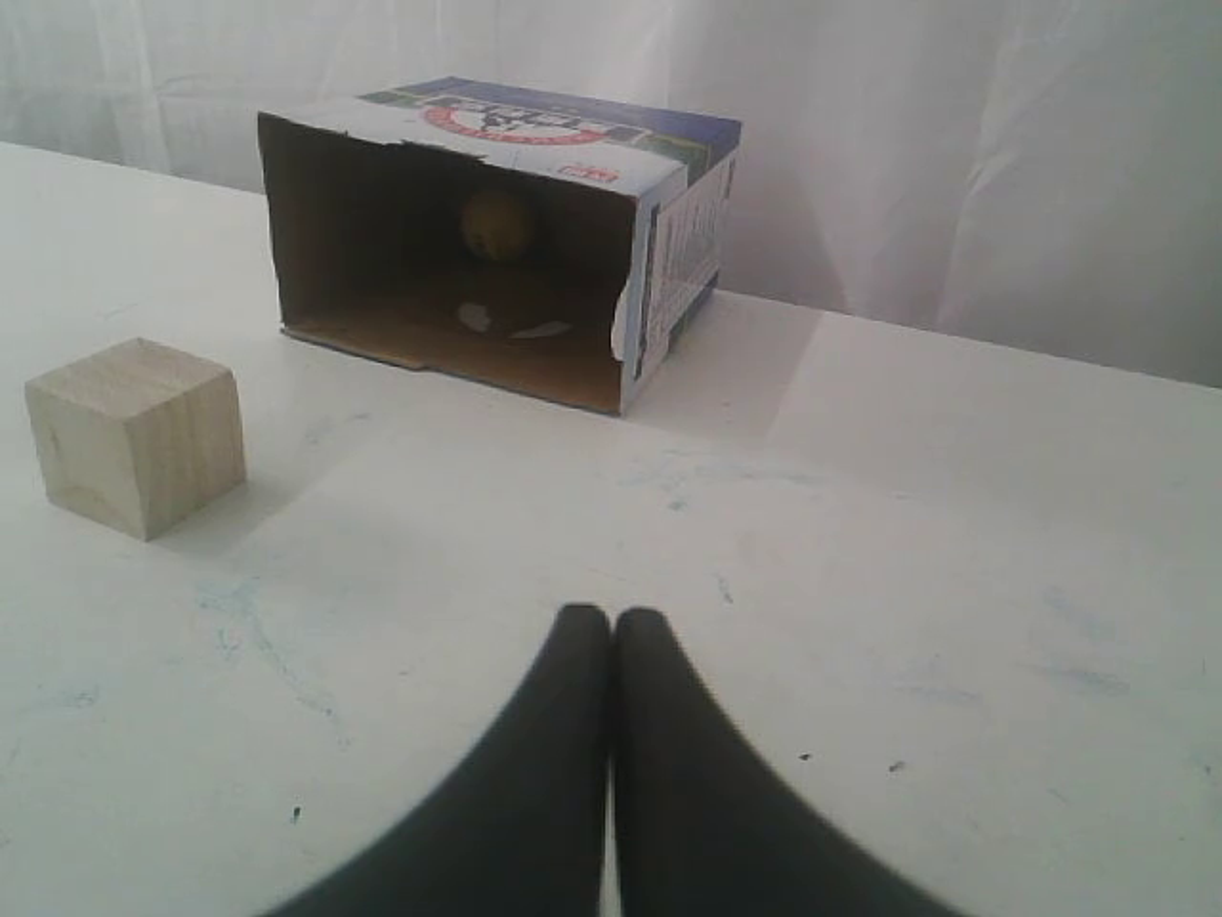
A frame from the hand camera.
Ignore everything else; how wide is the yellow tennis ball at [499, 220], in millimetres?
55
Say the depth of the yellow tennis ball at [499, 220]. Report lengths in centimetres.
72.7
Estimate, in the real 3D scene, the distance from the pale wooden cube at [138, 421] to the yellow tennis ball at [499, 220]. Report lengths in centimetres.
37.7
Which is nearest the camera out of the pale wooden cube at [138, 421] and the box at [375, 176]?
pale wooden cube
